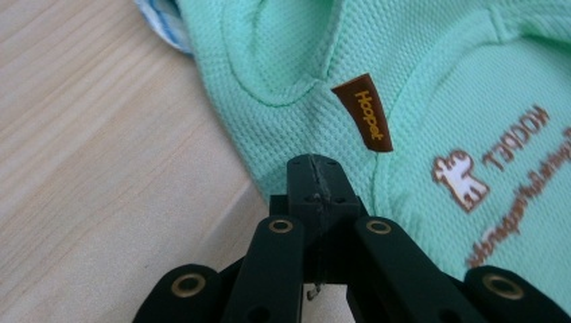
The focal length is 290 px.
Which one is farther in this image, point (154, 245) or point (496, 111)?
point (496, 111)

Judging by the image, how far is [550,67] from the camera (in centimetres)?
14.0

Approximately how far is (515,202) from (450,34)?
0.254ft

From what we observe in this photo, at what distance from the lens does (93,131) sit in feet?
0.38

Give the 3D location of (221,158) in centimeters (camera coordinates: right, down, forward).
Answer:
(-2.6, -0.1, 11.7)

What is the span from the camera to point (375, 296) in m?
0.06

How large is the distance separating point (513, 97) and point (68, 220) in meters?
0.20

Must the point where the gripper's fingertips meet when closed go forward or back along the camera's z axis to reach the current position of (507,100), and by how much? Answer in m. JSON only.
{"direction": "forward", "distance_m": 0.022}

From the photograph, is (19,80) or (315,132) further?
(19,80)

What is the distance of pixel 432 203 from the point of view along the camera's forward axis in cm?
9.9

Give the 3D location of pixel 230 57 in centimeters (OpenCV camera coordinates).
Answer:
(-2.0, -3.9, 10.8)

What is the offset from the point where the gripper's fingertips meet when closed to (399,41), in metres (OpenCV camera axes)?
(0.035, -0.055, 0.001)

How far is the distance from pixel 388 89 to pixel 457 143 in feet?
0.11

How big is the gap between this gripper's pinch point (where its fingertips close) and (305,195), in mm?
36

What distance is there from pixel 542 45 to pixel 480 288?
0.499 ft

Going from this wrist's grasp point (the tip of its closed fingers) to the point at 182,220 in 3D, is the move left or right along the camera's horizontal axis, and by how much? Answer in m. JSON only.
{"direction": "left", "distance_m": 0.048}

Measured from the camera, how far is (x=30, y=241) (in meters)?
0.10

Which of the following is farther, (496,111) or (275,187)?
(496,111)

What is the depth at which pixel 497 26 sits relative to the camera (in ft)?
0.47

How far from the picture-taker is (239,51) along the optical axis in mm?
109

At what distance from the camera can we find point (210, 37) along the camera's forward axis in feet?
0.36

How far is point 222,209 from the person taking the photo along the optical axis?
110 mm

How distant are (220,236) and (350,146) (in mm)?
57

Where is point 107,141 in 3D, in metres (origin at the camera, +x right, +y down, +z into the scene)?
(-0.071, -0.008, 0.115)
